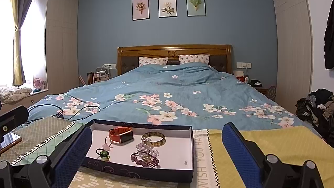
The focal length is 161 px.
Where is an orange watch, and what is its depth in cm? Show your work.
Pixel: (122, 134)
Edge pixels: (109, 138), (133, 132)
Apparent size = √((133 - 109)² + (138 - 132)²) = 25 px
True size ≈ 6.4 cm
Depth = focal length · true size / apparent size = 161 · 6.4 / 25 = 41.2 cm
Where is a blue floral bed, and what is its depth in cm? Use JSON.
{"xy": [169, 94], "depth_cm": 111.3}
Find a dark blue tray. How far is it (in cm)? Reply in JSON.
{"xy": [139, 172], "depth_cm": 25.7}
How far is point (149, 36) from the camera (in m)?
2.541
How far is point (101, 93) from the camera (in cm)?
131.5
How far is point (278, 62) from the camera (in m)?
2.074
